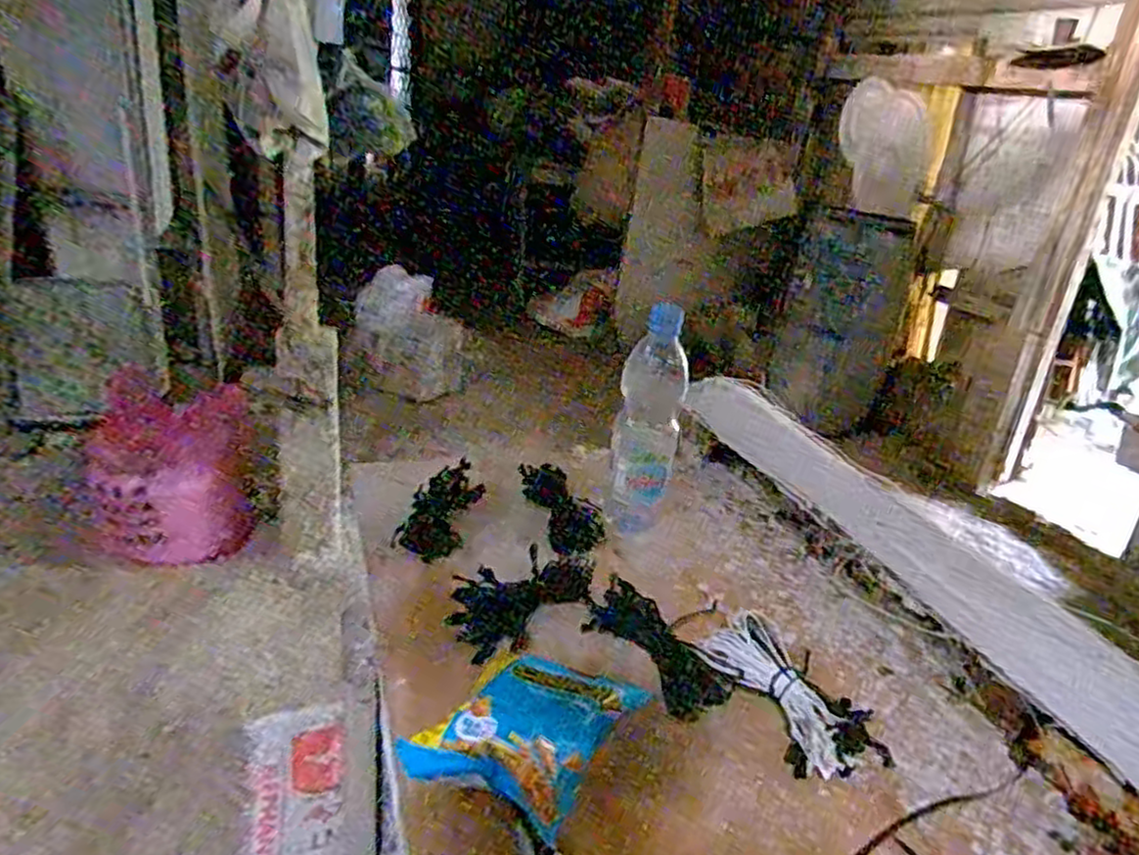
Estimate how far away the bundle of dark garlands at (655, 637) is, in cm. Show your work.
Edges: (606, 588), (723, 704)
Physical size ≈ 13.5 cm
Size in pixels = √((723 − 606)² + (704 − 588)²) = 165 px
Focal length ≈ 720 px
Depth = focal length × physical size / size in pixels = 720 × 13.5 / 165 = 58.9 cm
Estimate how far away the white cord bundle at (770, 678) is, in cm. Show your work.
Edges: (722, 627), (840, 777)
Physical size ≈ 14.3 cm
Size in pixels = √((840 − 722)² + (777 − 627)²) = 191 px
Depth = focal length × physical size / size in pixels = 720 × 14.3 / 191 = 53.9 cm
